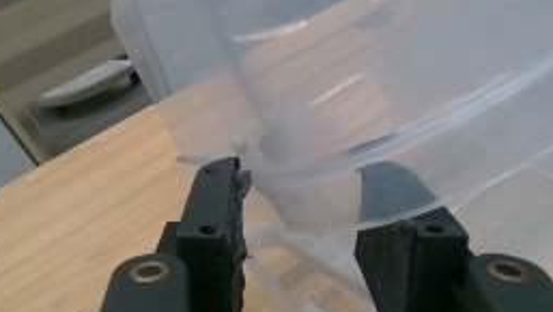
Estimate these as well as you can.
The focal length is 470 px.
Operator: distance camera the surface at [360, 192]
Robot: 8.9cm
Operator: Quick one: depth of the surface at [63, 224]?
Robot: 40.4cm
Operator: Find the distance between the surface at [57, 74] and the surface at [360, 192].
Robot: 150.1cm
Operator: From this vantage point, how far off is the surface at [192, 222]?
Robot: 8.0cm
